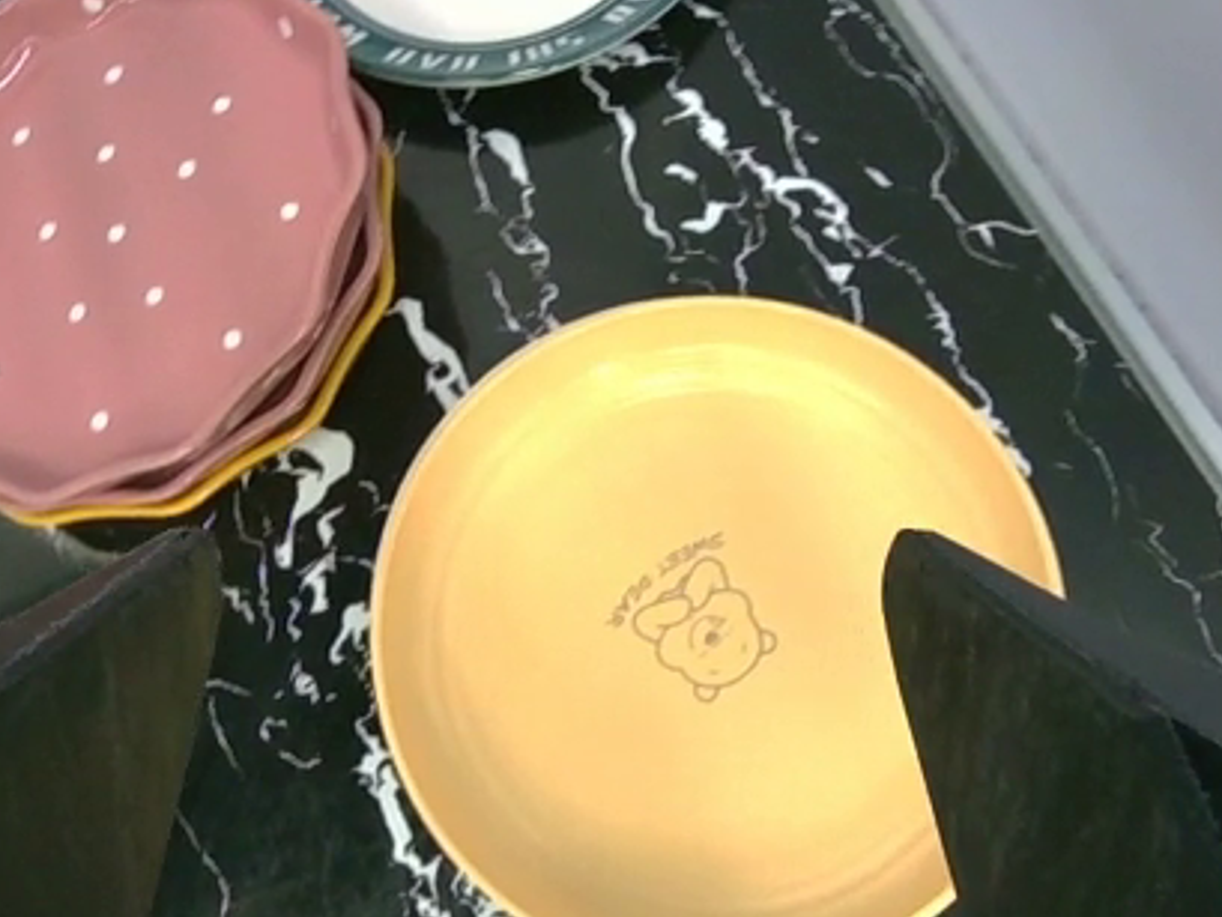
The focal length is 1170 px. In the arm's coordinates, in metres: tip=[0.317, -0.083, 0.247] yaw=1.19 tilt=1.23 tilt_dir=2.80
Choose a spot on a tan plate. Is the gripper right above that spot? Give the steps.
Tan plate: pixel (631, 667)
Going straight down, the gripper lands at: (643, 727)
Gap right in the picture: about -0.003 m
Gap up in the picture: about 0.017 m
Picture right, in the arm's axes = (cos(yaw), sin(yaw)) = (cos(1.19), sin(1.19)) = (0.372, 0.928)
Picture up, in the arm's axes = (-sin(yaw), cos(yaw)) = (-0.928, 0.372)
Move = gap right * picture right + gap up * picture up = -0.003 * (0.372, 0.928) + 0.017 * (-0.928, 0.372) = (-0.017, 0.004) m
Target = tip + move = (0.317, -0.083) + (-0.017, 0.004) = (0.300, -0.079) m
Distance to move = sqrt((-0.017)^2 + 0.004^2) = 0.017 m
Lined up (within 0.02 m)? 0.017 < 0.02, so yes
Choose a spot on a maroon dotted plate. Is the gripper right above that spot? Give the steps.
Maroon dotted plate: pixel (109, 219)
Going straight down, the gripper lands at: (643, 727)
Gap right in the picture: about -0.171 m
Gap up in the picture: about 0.162 m
Picture right, in the arm's axes = (cos(yaw), sin(yaw)) = (cos(1.19), sin(1.19)) = (0.372, 0.928)
Picture up, in the arm's axes = (-sin(yaw), cos(yaw)) = (-0.928, 0.372)
Move = gap right * picture right + gap up * picture up = -0.171 * (0.372, 0.928) + 0.162 * (-0.928, 0.372) = (-0.214, -0.098) m
Target = tip + move = (0.317, -0.083) + (-0.214, -0.098) = (0.103, -0.181) m
Distance to move = sqrt((-0.214)^2 + (-0.098)^2) = 0.235 m
Lined up (within 0.02 m)? 0.235 >= 0.02, so no
